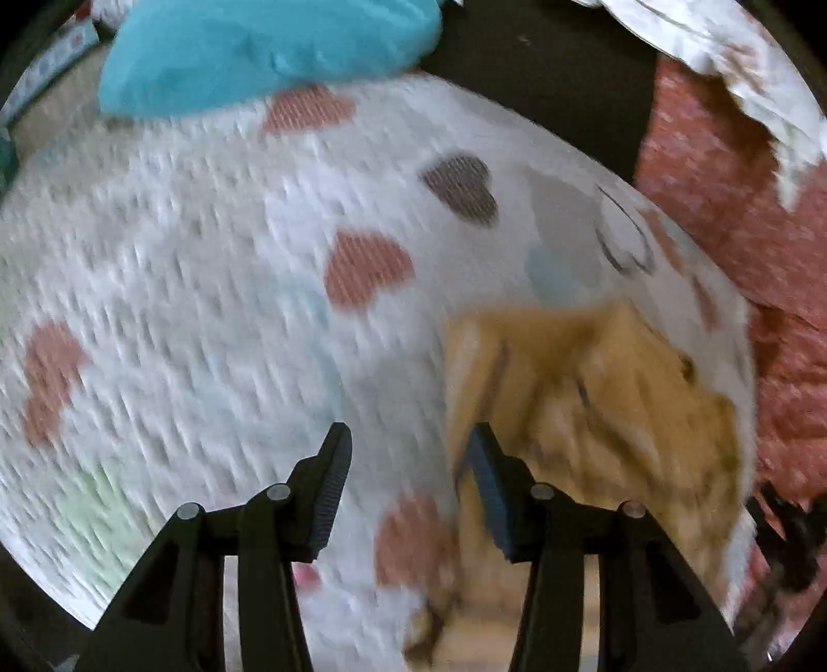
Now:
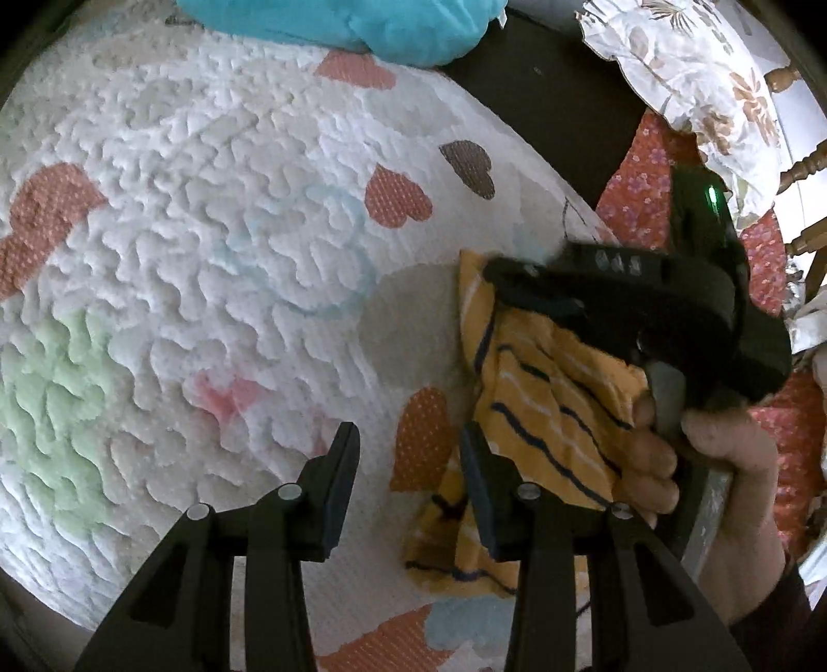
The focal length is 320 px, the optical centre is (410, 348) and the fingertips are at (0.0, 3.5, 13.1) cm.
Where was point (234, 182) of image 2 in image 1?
[188, 311]
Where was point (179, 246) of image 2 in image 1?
[153, 395]
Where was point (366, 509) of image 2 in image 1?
[357, 619]
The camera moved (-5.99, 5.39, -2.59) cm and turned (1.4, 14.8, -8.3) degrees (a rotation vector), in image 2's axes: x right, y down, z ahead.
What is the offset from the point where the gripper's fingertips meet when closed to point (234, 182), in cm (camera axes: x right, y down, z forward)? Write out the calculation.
In image 1: (188, 311)
Lens distortion: too large to triangulate
Depth ≈ 14.0 cm
Right of the camera ≈ -9.7 cm
Down from the camera ≈ -9.2 cm
From the fingertips = (right, down, depth) − fingertips = (-9.7, -9.2, 14.0) − (0.0, 3.5, 13.1) = (-9.7, -12.7, 0.9) cm
Between the fingers? no
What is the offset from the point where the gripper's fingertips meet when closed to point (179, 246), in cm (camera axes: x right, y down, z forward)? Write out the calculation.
In image 1: (153, 395)
Lens distortion: too large to triangulate
Depth ≈ 11.5 cm
Right of the camera ≈ -10.8 cm
Down from the camera ≈ -4.8 cm
From the fingertips = (right, down, depth) − fingertips = (-10.8, -4.8, 11.5) − (0.0, 3.5, 13.1) = (-10.8, -8.3, -1.6) cm
Between the fingers? no
